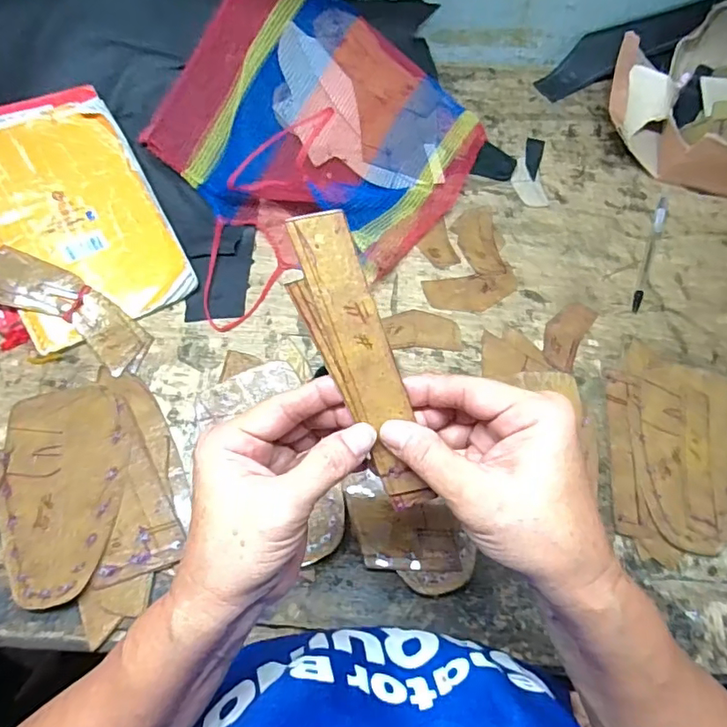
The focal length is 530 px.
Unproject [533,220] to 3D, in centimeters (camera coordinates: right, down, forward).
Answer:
(17.3, -14.5, 53.7)

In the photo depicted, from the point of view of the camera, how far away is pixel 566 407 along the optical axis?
0.224 meters

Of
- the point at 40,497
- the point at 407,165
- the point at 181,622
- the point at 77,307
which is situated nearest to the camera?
the point at 181,622

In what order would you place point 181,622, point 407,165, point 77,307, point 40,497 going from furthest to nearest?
point 407,165, point 77,307, point 40,497, point 181,622

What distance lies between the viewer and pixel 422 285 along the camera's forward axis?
50.2 centimetres

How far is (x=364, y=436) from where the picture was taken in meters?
0.245

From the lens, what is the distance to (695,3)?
0.560 metres

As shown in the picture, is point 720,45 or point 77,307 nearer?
point 77,307

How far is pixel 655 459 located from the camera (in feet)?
1.440

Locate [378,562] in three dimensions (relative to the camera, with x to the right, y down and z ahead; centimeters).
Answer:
(1.1, 15.0, 39.7)

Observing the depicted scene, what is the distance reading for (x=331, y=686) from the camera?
0.905 ft

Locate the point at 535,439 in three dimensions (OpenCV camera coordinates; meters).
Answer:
(0.072, 0.032, 0.220)

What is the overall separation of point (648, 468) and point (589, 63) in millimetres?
463

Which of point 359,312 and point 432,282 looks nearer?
point 359,312

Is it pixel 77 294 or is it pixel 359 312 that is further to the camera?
pixel 77 294

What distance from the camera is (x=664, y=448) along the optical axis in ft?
1.451

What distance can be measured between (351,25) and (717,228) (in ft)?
1.399

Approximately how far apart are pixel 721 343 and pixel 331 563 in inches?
15.90

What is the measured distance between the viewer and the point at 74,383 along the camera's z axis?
0.450 m

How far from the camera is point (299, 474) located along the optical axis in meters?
0.230

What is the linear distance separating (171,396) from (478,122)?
417mm

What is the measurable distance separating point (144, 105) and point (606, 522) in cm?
55.8

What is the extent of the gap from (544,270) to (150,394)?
381 millimetres
